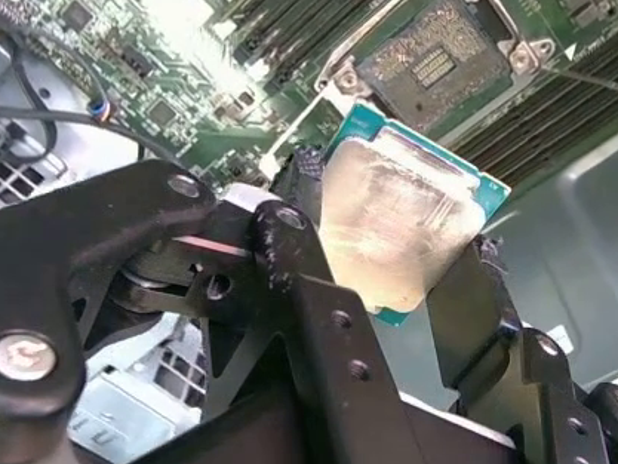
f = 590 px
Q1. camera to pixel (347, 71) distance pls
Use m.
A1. 0.288 meters

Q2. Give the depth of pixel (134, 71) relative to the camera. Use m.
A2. 0.304 meters

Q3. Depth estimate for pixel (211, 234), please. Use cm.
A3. 10.8 centimeters

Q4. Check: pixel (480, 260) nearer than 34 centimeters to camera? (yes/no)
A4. yes

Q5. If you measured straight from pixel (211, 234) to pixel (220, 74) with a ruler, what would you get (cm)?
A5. 21.1 centimeters

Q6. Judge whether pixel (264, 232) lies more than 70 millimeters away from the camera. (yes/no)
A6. yes

